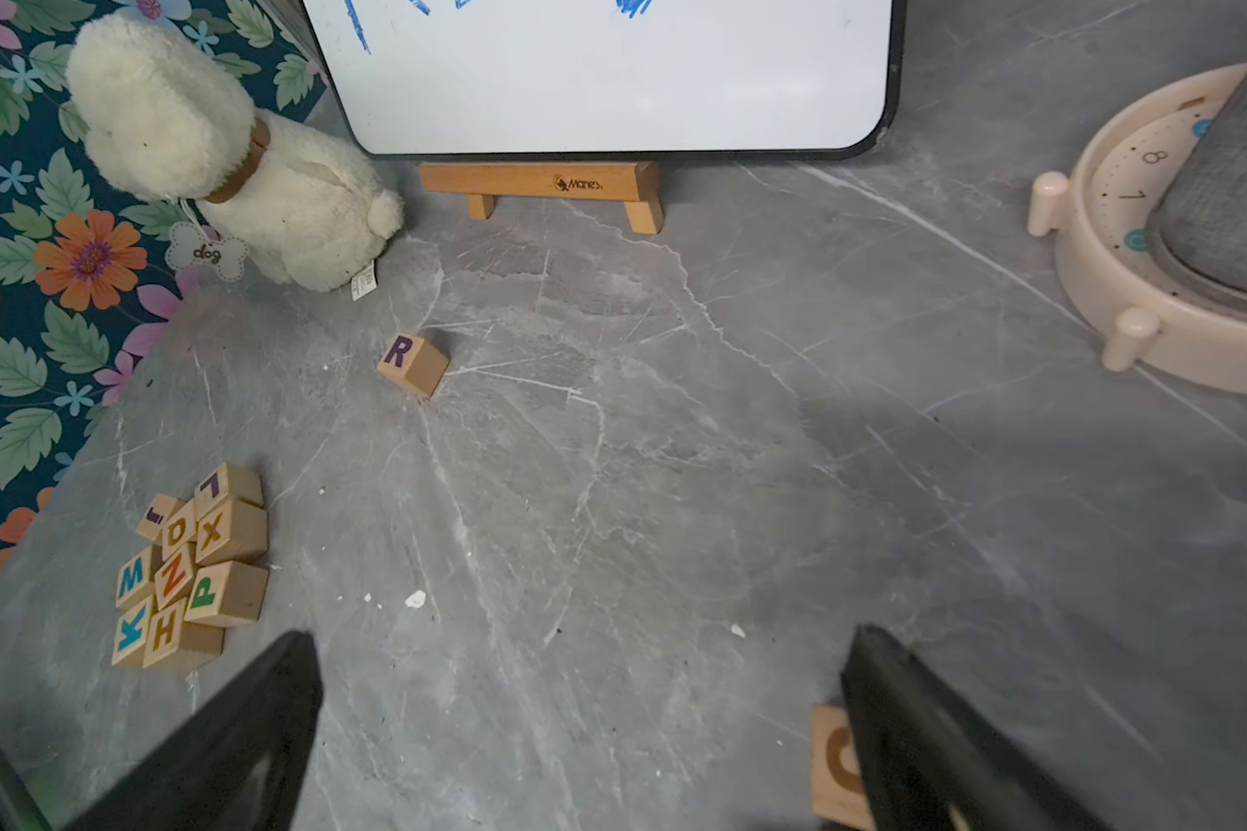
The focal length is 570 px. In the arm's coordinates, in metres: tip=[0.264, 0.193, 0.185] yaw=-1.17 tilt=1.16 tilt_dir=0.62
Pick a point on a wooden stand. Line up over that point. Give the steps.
Wooden stand: at (594, 181)
Going straight down, the gripper lands at: (771, 743)
Error right in the image ≈ -0.038 m
Error up in the image ≈ 0.264 m
Image right, in the arm's axes = (cos(yaw), sin(yaw)) = (cos(-1.17), sin(-1.17)) = (0.390, -0.921)
Image up, in the arm's axes = (-sin(yaw), cos(yaw)) = (0.921, 0.390)
Move = error right × image right + error up × image up = -0.038 × (0.390, -0.921) + 0.264 × (0.921, 0.390) = (0.228, 0.138) m
New position = tip + move = (0.264, 0.193) + (0.228, 0.138) = (0.492, 0.331) m
Distance to move = √(0.228² + 0.138²) = 0.267 m
Lined up before moving (within 0.02 m)? 0.267 ≥ 0.02, so no
